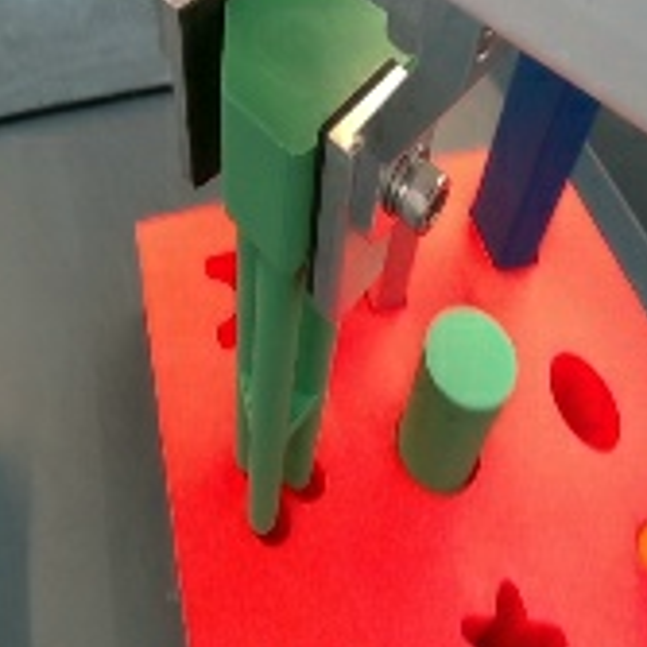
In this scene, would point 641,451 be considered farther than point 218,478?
Yes

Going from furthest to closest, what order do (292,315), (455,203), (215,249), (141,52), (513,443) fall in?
(141,52)
(455,203)
(215,249)
(513,443)
(292,315)

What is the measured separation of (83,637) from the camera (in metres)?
0.253

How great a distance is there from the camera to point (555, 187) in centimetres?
27.5

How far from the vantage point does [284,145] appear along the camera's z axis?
0.115 m

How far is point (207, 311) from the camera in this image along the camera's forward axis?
277 mm

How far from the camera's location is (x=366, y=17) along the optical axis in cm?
13.5

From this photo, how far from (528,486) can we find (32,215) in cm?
29.8

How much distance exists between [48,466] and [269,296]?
191 millimetres

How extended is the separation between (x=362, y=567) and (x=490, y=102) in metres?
0.299

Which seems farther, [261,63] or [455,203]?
[455,203]

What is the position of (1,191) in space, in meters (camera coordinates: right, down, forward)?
(-0.204, -0.063, 0.361)

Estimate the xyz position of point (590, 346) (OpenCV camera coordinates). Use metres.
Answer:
(0.121, 0.008, 0.291)

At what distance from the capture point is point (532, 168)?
0.269 m

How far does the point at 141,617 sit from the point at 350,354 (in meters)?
0.128

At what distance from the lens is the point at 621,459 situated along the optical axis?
0.266 metres

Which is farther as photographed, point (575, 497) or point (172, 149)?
point (172, 149)

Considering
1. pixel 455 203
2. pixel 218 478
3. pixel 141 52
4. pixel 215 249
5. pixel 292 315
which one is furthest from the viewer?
pixel 141 52

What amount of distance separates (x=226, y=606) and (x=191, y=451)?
50 millimetres

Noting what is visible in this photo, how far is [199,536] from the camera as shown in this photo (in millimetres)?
228

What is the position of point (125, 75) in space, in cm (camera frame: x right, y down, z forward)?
(-13.6, -12.9, 40.4)

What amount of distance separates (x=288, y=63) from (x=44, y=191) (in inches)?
11.57

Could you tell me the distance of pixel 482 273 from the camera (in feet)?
1.001
